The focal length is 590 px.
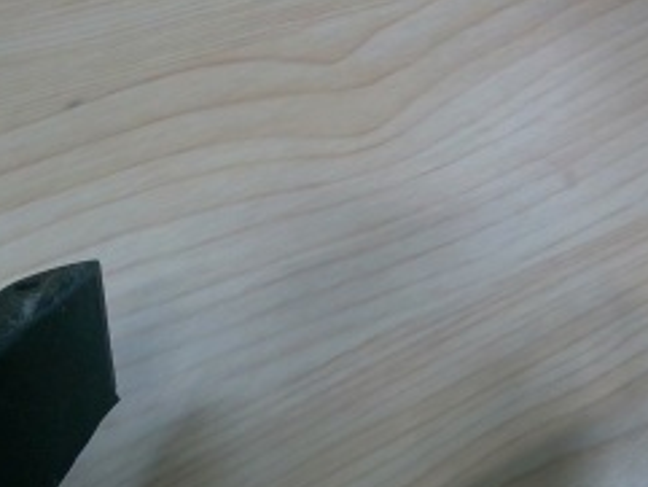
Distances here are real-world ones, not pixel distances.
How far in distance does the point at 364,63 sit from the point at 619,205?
74mm

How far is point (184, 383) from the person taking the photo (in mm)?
115

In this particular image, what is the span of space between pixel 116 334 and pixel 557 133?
114 mm

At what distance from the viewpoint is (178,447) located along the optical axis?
0.11 meters

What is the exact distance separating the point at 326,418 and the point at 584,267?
6.6 centimetres

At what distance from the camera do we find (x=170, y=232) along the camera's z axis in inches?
5.18

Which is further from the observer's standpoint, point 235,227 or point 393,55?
point 393,55

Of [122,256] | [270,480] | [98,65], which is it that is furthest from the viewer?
[98,65]

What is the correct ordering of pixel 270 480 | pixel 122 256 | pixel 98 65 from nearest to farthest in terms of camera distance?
1. pixel 270 480
2. pixel 122 256
3. pixel 98 65

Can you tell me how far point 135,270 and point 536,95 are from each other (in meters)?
0.11

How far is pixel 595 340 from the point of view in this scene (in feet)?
0.39

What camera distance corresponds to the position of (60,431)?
2.89 inches

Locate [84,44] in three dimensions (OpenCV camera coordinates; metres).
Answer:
(-0.064, -0.053, 0.160)

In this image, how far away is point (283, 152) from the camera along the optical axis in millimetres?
143

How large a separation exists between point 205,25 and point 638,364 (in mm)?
137

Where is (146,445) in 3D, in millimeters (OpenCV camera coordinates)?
(-33, 38, 109)

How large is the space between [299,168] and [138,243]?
4.1cm

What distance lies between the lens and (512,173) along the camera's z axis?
5.49 inches

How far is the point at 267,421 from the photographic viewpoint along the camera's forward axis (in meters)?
0.11

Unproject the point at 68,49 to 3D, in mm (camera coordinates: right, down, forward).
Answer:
(-68, -51, 159)

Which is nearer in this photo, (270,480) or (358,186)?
(270,480)

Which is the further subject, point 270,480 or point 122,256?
point 122,256

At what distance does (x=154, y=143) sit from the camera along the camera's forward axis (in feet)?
0.47
